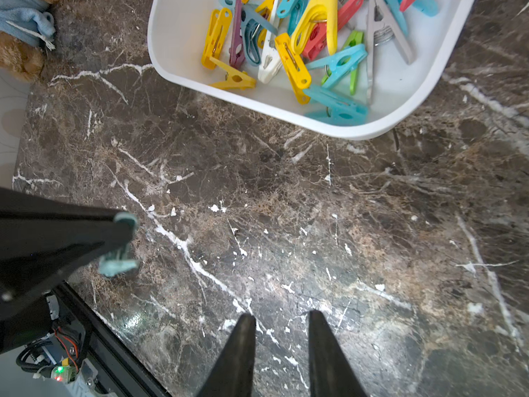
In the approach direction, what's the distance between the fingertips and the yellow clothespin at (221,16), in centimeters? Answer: About 22.6 centimeters
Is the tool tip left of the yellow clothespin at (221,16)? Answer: Nope
